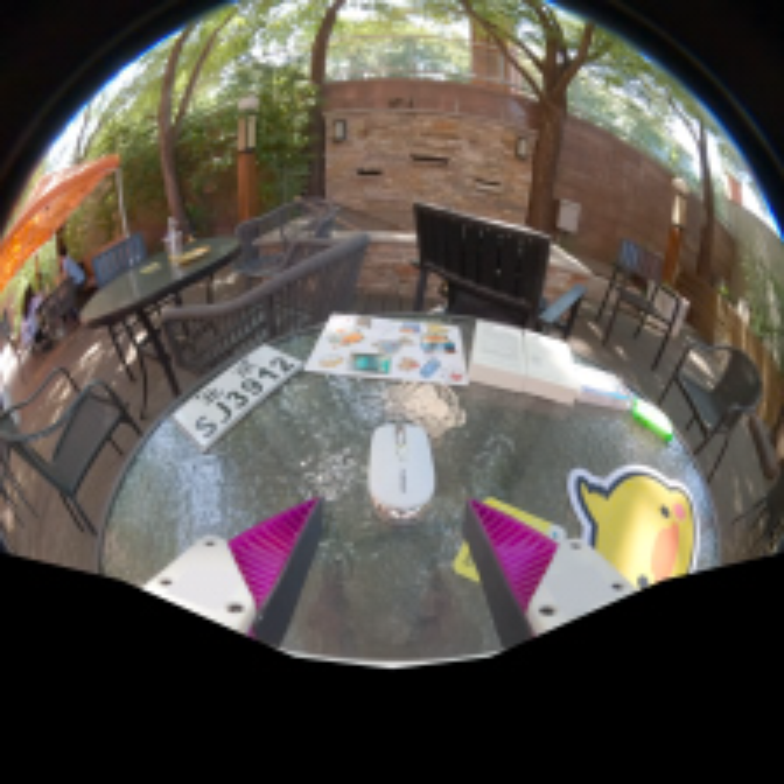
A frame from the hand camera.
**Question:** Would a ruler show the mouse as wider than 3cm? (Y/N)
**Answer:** Y

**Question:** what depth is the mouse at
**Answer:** 24.9cm

